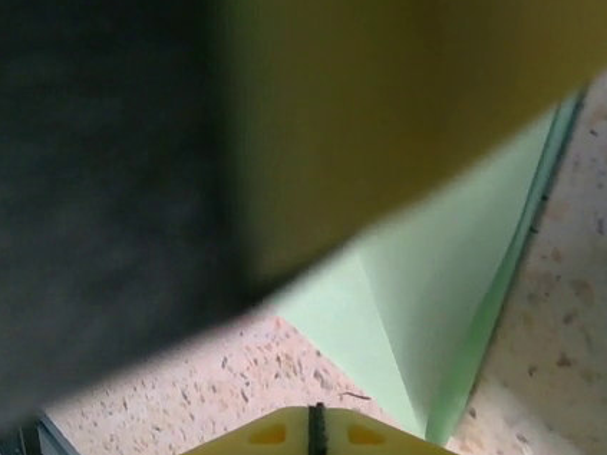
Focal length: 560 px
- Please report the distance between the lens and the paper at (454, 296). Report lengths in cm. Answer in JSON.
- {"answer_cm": 10.2}
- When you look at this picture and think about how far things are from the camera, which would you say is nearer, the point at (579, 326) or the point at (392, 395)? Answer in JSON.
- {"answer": "point at (579, 326)"}
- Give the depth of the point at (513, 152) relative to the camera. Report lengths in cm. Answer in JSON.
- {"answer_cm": 8.8}
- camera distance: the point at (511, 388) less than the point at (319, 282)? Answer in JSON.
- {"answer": true}
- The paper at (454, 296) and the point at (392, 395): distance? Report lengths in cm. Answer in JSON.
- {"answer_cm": 3.0}
